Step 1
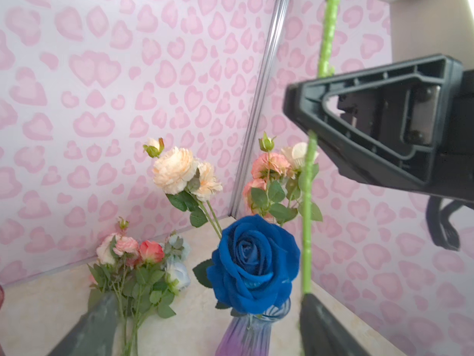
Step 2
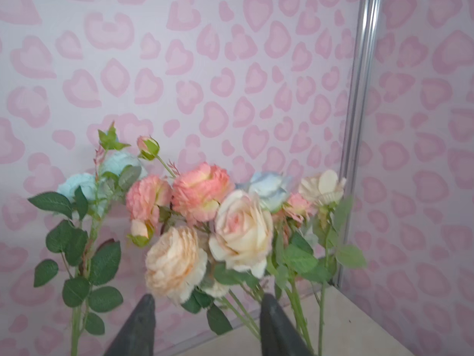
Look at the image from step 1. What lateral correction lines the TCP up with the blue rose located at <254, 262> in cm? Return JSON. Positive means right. {"right_cm": 3.9}
